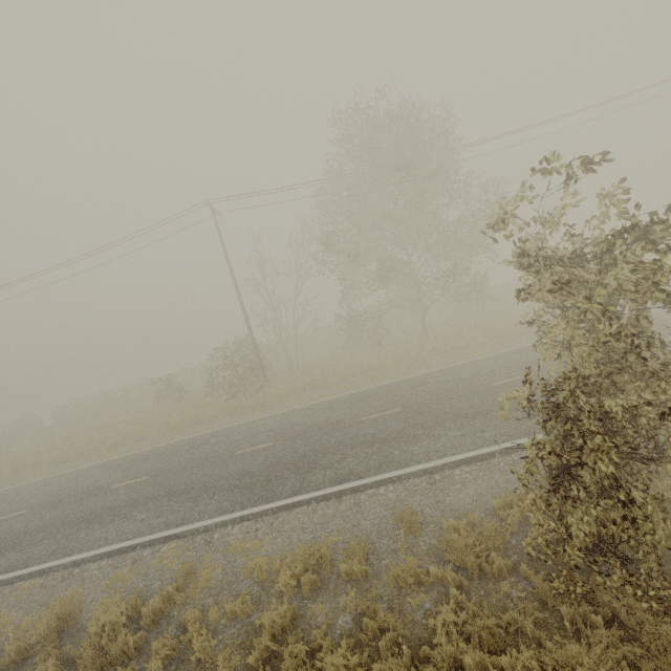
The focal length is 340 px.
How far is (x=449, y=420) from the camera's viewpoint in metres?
10.7

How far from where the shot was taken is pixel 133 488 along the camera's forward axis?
12352 millimetres

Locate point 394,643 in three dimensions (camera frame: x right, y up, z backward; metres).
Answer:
(0.91, -4.74, -5.17)

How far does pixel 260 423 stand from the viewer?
1543 cm

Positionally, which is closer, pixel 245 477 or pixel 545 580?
pixel 545 580

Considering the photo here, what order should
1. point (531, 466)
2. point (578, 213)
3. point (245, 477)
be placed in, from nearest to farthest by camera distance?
1. point (531, 466)
2. point (245, 477)
3. point (578, 213)

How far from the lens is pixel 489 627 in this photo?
475 centimetres

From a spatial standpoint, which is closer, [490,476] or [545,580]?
[545,580]

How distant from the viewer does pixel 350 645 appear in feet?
17.5

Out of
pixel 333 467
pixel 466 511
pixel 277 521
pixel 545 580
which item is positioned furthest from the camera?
pixel 333 467

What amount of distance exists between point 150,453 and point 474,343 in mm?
17110

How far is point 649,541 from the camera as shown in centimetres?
409

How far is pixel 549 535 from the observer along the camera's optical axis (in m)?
4.91

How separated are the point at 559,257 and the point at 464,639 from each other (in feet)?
20.8

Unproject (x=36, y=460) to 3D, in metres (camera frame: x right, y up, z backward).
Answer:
(-17.48, -7.32, -19.59)

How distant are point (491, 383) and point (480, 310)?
15.2m

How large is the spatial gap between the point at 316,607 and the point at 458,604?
8.03ft

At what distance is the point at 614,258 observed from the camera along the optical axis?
5039mm

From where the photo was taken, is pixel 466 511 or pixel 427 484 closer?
pixel 466 511

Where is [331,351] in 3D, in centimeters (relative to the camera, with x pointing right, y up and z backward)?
(-29, -128, -2642)

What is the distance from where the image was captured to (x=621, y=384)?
4.62m
